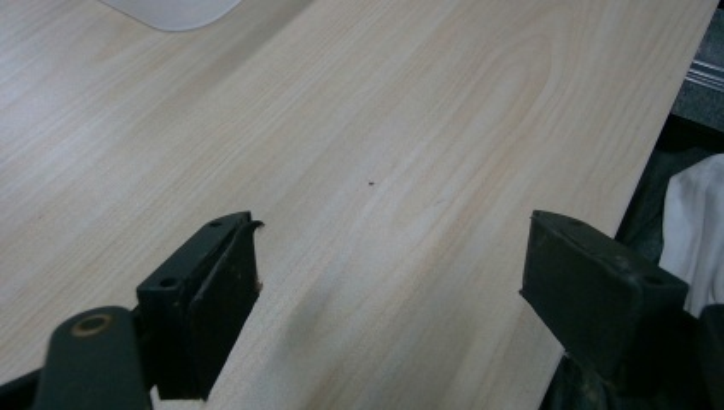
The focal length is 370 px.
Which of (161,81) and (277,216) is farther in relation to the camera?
(161,81)

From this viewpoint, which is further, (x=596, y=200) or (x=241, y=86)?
(x=241, y=86)

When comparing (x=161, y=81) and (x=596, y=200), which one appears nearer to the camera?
(x=596, y=200)

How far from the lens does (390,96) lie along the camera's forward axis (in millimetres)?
165

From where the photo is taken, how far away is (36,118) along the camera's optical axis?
0.558 ft

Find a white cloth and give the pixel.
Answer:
[694,226]

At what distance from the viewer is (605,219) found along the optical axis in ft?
0.44

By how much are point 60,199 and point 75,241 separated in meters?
0.02

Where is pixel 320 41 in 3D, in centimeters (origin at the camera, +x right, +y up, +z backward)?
(-2.1, 8.1, -18.4)

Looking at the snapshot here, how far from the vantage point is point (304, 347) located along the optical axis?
0.12 m

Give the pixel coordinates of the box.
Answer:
(175, 9)

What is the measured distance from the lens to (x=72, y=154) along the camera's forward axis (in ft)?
0.52

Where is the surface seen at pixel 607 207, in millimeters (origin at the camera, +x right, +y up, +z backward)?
(90, -1, -136)

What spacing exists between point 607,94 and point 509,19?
61mm

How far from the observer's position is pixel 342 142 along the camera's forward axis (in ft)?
0.51

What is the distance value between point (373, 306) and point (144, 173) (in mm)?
109

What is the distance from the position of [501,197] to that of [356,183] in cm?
5.5

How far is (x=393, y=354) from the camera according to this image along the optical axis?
0.383ft

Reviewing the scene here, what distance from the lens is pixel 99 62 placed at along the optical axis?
0.609 ft
